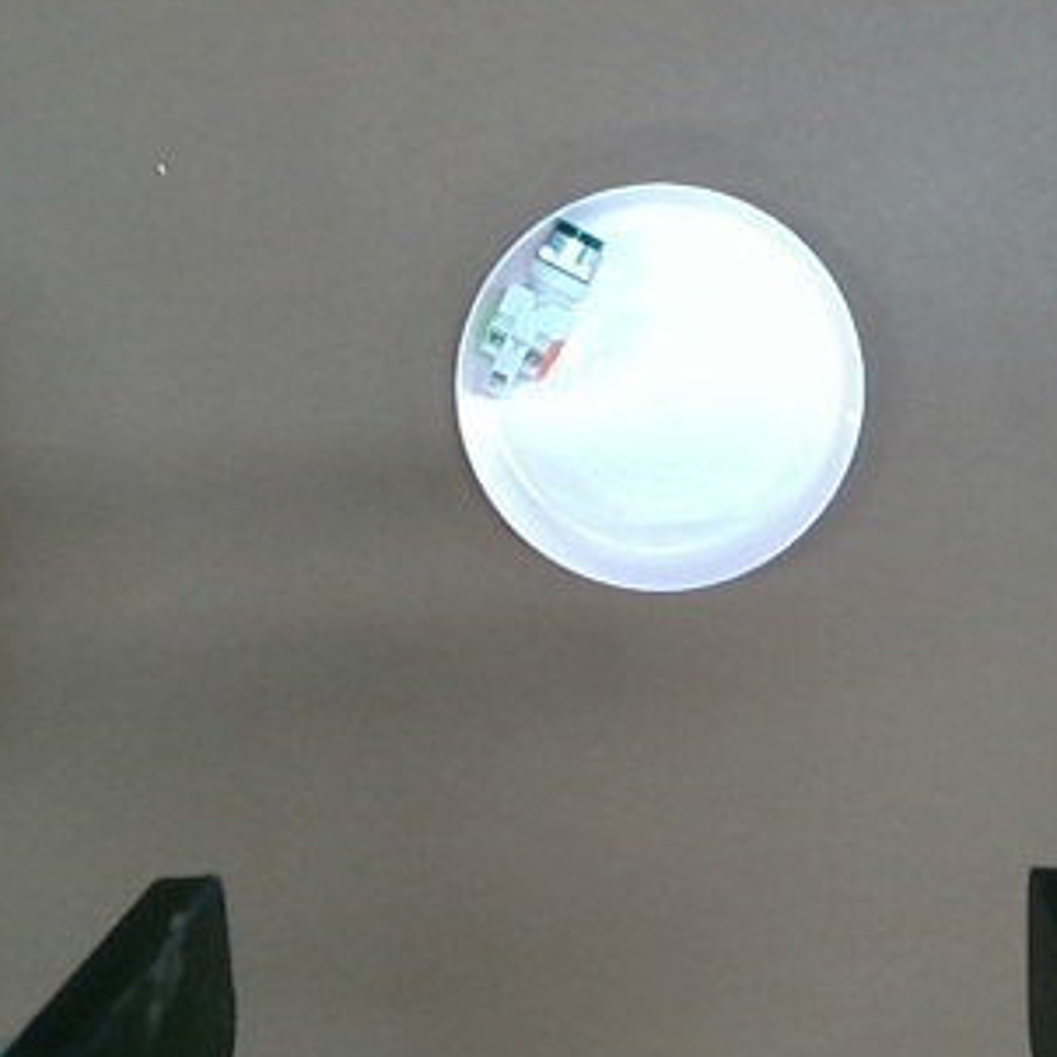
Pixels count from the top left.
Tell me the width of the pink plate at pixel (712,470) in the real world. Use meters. 0.185 meters.
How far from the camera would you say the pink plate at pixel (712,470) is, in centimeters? 62.9 centimeters.
